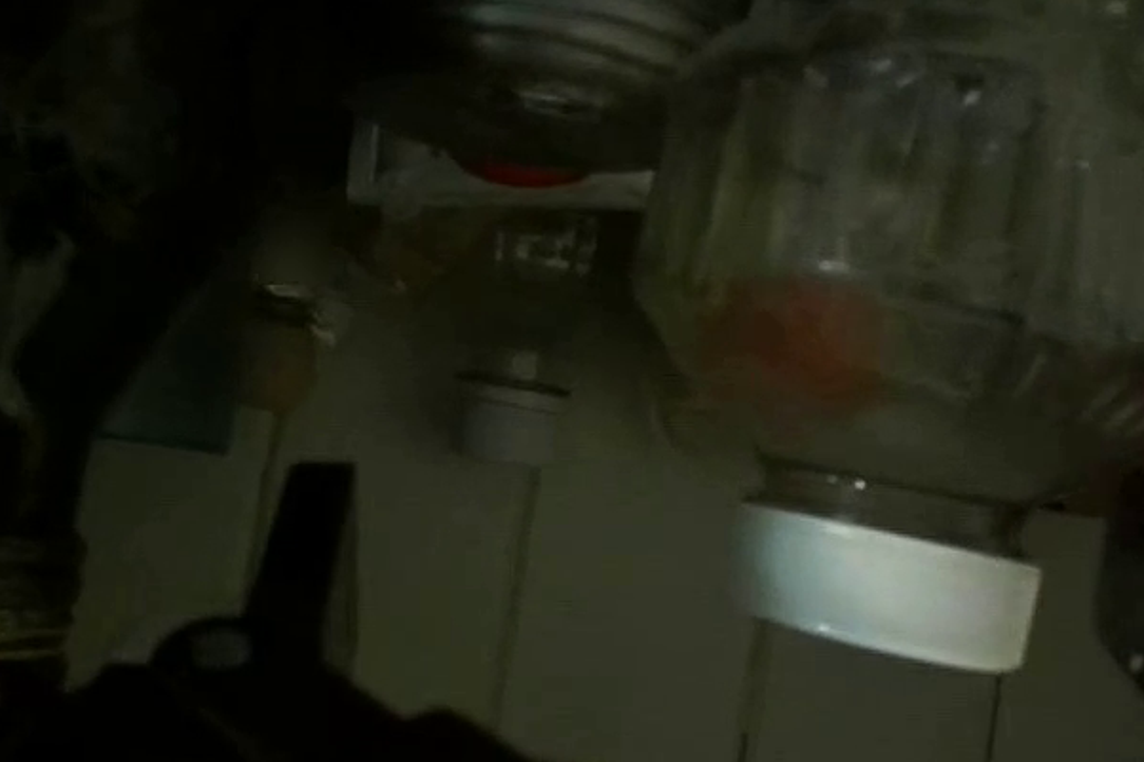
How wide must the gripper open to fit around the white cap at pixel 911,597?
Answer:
About 1.4 cm.
